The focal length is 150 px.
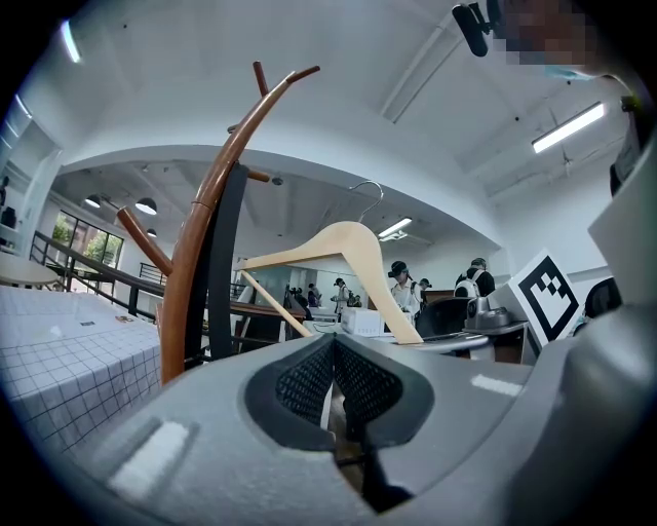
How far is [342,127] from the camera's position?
1383mm

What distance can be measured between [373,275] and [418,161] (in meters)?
2.180

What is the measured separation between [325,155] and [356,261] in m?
1.381

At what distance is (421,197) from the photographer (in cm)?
141.2

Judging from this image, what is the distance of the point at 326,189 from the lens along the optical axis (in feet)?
10.807

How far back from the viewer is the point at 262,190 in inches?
136.54

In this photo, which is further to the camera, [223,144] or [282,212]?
[282,212]

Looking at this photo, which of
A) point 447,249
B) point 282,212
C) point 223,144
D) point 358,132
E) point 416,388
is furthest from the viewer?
point 282,212

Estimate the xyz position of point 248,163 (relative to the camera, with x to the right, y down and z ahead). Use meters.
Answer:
(-0.707, -0.855, 1.158)

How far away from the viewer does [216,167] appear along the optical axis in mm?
169

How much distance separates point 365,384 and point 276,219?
5.068 metres

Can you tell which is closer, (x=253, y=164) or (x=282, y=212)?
(x=253, y=164)

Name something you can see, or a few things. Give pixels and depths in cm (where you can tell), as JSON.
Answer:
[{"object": "rack", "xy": [185, 265], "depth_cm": 14.1}, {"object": "hanger", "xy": [338, 247]}]

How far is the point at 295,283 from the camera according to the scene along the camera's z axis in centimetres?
488.8

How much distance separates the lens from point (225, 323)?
0.161m

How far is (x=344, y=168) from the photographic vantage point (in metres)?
1.215

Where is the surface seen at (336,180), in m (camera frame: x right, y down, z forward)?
(0.069, -0.725, 1.315)

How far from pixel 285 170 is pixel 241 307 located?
116.8cm
